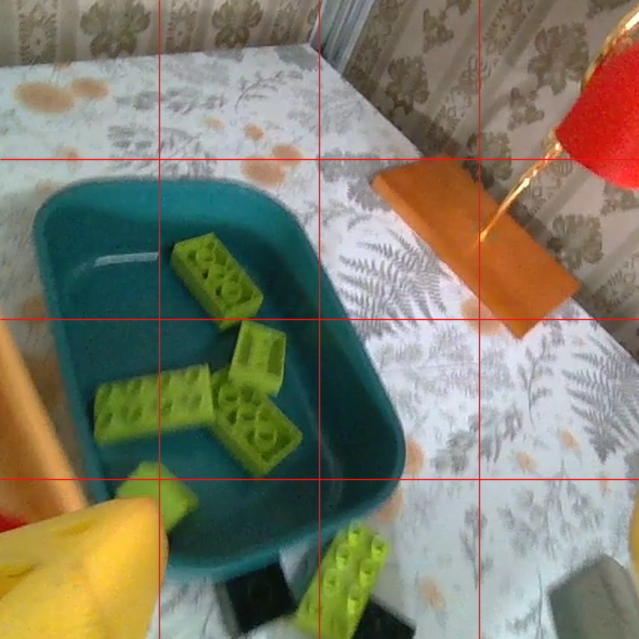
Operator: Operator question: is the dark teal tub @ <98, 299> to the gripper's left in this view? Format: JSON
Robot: {"value": true}
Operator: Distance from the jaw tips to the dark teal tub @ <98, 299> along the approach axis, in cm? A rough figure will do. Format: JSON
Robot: {"value_cm": 27}
